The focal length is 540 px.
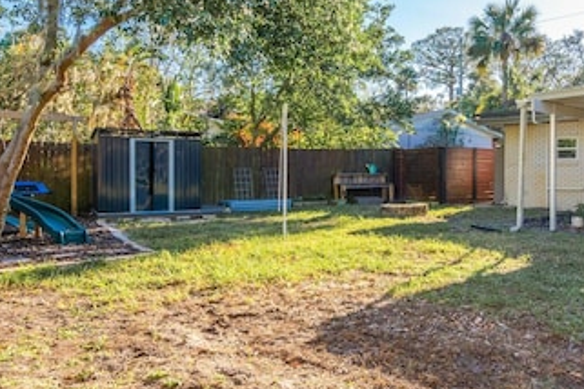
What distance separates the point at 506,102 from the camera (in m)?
26.6

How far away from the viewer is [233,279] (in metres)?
5.94

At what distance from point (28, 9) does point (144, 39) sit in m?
2.73

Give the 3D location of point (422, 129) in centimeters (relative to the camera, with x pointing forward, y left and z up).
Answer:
(3096, -777, 380)

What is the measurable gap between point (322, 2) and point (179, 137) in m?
8.44

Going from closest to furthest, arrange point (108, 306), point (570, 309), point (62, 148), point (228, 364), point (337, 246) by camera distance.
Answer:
point (228, 364), point (570, 309), point (108, 306), point (337, 246), point (62, 148)

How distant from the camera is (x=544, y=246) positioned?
24.8ft

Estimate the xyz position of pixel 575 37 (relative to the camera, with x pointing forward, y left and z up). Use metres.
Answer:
(35.61, -20.19, 11.25)

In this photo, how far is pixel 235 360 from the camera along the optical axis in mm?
3573

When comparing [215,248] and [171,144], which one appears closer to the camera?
[215,248]

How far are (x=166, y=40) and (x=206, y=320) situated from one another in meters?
4.12

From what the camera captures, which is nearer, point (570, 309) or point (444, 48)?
point (570, 309)

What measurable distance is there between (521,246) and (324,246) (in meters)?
2.91

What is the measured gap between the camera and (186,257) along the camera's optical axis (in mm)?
7316

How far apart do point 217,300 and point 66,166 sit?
978cm

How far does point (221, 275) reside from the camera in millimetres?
6102

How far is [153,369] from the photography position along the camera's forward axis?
3465mm

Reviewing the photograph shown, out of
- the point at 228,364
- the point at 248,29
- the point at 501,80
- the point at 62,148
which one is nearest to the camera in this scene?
the point at 228,364

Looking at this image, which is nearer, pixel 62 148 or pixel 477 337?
pixel 477 337

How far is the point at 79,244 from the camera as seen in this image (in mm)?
8706

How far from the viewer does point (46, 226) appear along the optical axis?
8677mm

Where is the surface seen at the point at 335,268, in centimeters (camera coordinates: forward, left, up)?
(635, -54, -86)

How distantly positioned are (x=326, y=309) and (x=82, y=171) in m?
10.6
